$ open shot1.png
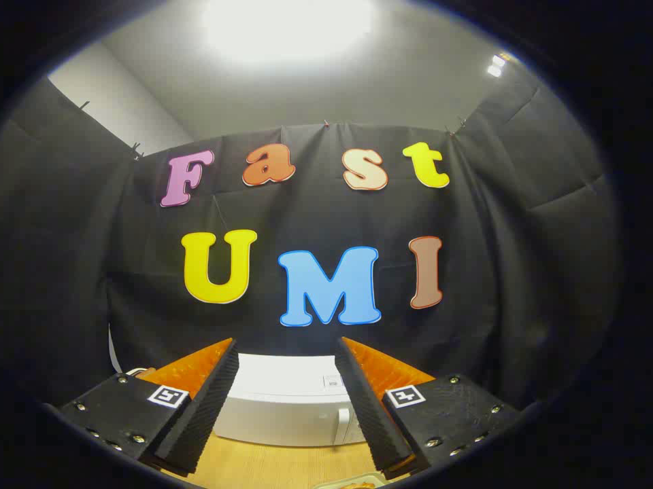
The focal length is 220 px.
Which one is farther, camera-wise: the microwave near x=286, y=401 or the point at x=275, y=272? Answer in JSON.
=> {"answer": "point at x=275, y=272"}
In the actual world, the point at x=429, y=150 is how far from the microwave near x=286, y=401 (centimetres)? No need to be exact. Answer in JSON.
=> {"answer_cm": 118}
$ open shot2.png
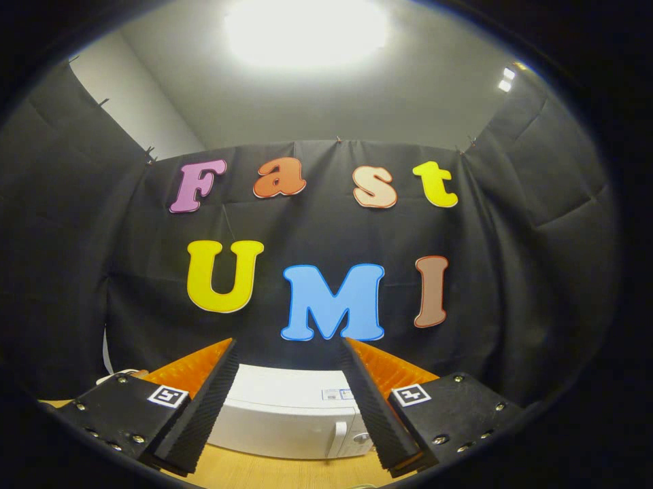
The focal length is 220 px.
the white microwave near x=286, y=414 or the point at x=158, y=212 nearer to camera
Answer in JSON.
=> {"answer": "white microwave near x=286, y=414"}
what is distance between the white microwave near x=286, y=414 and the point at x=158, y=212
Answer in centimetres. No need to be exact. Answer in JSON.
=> {"answer_cm": 101}
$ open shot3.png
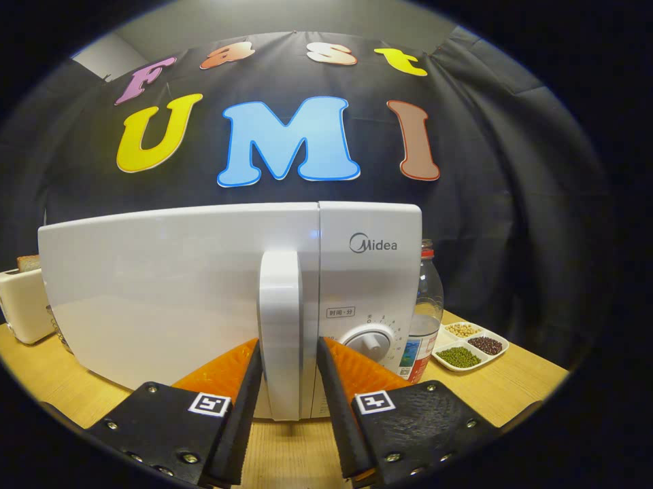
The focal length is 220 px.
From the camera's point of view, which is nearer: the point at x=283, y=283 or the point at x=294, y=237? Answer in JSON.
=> {"answer": "point at x=283, y=283"}
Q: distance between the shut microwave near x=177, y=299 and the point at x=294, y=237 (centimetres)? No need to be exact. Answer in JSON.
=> {"answer_cm": 9}
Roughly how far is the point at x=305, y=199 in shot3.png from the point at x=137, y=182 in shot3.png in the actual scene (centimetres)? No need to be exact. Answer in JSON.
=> {"answer_cm": 47}
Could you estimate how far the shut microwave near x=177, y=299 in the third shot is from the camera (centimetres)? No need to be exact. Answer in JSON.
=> {"answer_cm": 11}
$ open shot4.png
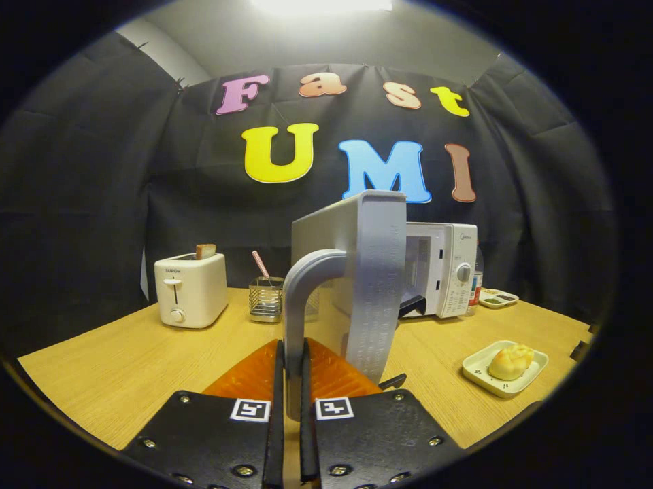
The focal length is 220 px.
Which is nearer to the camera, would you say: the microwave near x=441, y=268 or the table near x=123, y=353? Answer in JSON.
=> {"answer": "table"}
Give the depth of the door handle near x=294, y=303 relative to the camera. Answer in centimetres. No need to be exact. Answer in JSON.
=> {"answer_cm": 11}
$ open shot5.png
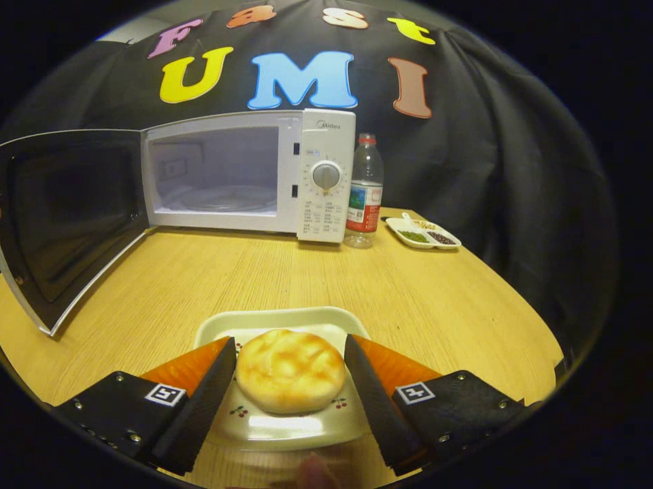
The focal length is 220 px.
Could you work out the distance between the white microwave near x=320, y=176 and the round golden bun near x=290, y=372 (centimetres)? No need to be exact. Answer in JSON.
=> {"answer_cm": 29}
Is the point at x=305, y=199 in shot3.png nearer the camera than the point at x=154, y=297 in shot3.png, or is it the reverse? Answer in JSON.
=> {"answer": "point at x=154, y=297 in shot3.png"}
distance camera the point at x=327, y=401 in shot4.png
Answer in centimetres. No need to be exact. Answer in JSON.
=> {"answer_cm": 6}
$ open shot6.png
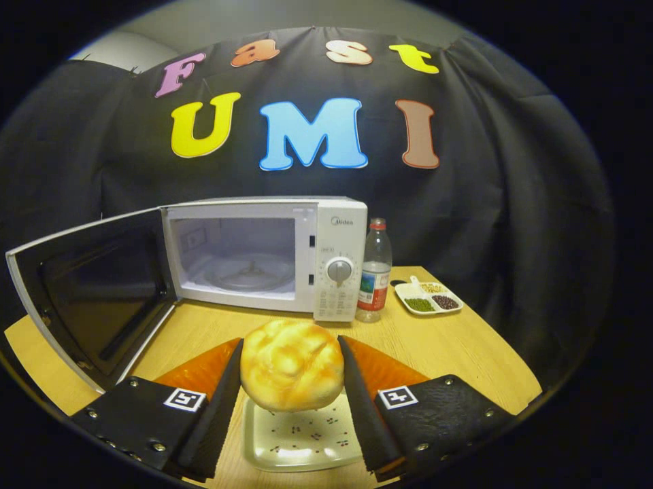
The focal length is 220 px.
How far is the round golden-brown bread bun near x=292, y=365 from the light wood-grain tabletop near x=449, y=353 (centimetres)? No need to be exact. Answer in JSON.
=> {"answer_cm": 34}
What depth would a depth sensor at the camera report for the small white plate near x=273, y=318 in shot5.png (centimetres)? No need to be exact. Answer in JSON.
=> {"answer_cm": 19}
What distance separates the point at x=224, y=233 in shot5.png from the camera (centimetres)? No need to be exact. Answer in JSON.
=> {"answer_cm": 39}
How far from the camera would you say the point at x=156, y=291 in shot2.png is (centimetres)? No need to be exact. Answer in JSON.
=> {"answer_cm": 66}
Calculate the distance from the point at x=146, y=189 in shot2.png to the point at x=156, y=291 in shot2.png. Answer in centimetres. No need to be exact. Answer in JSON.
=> {"answer_cm": 62}
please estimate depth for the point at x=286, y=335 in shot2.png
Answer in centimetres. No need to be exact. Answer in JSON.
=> {"answer_cm": 65}
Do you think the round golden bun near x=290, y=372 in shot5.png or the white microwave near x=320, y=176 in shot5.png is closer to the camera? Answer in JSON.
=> {"answer": "round golden bun"}
